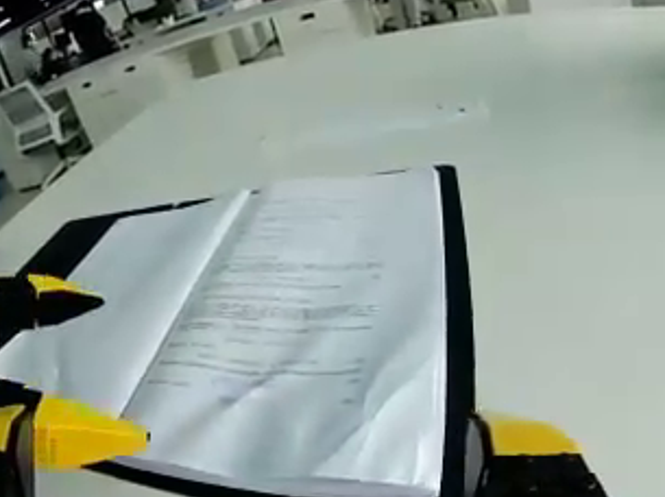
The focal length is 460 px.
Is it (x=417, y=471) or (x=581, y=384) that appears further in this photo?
(x=581, y=384)

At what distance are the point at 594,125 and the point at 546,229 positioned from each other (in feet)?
0.651

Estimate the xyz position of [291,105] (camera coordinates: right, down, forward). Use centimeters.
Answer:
(-6.1, -22.7, 70.7)

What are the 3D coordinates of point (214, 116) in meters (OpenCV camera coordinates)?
(-0.205, -0.235, 0.776)

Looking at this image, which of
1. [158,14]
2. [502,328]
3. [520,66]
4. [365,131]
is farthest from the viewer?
[158,14]

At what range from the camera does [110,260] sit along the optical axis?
0.427 meters

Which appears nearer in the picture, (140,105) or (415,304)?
(415,304)

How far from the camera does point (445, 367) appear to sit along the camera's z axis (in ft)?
0.782

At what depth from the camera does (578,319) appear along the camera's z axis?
0.245 meters

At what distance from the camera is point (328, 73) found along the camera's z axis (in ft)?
2.713

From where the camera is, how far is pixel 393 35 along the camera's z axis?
972 millimetres

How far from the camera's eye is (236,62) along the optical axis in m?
3.399

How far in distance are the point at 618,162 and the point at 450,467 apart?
0.318m

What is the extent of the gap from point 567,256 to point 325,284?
0.171 meters

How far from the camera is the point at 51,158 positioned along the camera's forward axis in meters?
2.882

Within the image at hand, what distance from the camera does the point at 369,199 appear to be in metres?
0.393

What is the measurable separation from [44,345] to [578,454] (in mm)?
381

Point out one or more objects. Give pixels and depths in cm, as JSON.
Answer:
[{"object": "page", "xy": [308, 319], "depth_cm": 28.7}]
